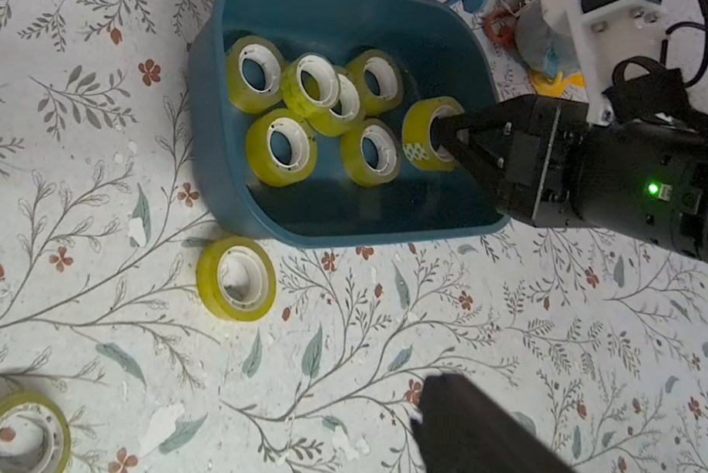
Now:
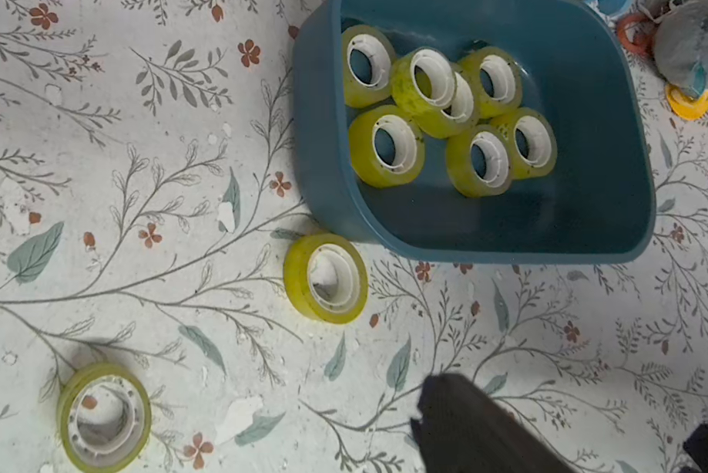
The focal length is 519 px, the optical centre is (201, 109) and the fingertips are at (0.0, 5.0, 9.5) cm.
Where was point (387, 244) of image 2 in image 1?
[286, 240]
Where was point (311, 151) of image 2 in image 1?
[208, 160]
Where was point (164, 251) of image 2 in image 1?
[76, 272]
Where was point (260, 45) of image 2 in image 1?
[160, 63]
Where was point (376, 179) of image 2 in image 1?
[274, 179]
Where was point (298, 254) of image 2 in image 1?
[208, 259]
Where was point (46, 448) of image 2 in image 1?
out of view
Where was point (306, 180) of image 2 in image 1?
[207, 188]
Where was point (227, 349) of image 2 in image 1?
[145, 361]
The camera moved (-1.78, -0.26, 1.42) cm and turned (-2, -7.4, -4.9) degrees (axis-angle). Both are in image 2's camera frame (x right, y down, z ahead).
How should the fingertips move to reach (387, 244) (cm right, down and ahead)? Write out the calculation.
Same point in image 1: (286, 240)
Lens distortion: small
With the camera's turn undone = (286, 240) rotated by (2, 7.4, 4.9) degrees = (344, 234)
Parallax in x = 344 − 387 = -43 px
Pixels from centre = 344 − 201 = 143 px
Depth = (focal length × move right − pixels from centre × move ahead) ÷ parallax = (519 × (-1.78) − 143 × 1.42) ÷ (-43) = (-923.82 − 203.06) ÷ (-43) = -1126.88 ÷ (-43) = 26.2 cm
Right of the camera ≈ 9.5 cm
Down from the camera ≈ 6.5 cm
Offset = (right, down, depth) − fingertips = (9.5, 6.5, 26.2) − (0.0, 5.0, 9.5) = (9.5, 1.5, 16.7) cm
Would closing now pinch that exact spot? no
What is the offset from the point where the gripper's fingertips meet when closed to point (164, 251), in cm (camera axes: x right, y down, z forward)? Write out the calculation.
Same point in image 1: (76, 272)
Lens distortion: small
With the camera's turn undone = (76, 272) rotated by (2, 7.4, 4.9) degrees = (134, 241)
Parallax in x = 134 − 164 = -30 px
Pixels from centre = 134 − 201 = -67 px
Depth = (focal length × move right − pixels from centre × move ahead) ÷ parallax = (519 × (-1.78) − (-67) × 1.42) ÷ (-30) = (-923.82 − (-95.14)) ÷ (-30) = -828.68 ÷ (-30) = 27.6 cm
Right of the camera ≈ -2.0 cm
Down from the camera ≈ 7.1 cm
Offset = (right, down, depth) − fingertips = (-2.0, 7.1, 27.6) − (0.0, 5.0, 9.5) = (-2.0, 2.1, 18.1) cm
Would closing now pinch that exact spot? no
